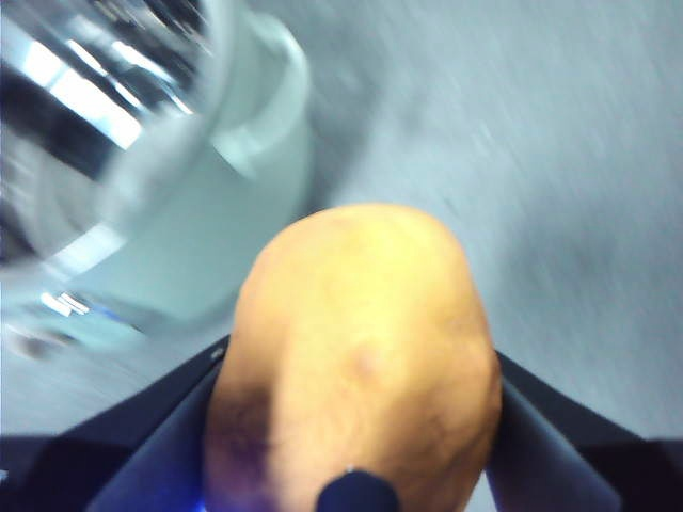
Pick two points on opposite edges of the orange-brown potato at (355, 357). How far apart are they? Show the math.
Actual size: about 5.3 cm
Edge pixels: (226, 357), (495, 357)
Size in the image = 495 - 226 = 269 px
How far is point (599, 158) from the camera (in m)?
0.304
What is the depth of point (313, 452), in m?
0.074
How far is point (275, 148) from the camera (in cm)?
27.5
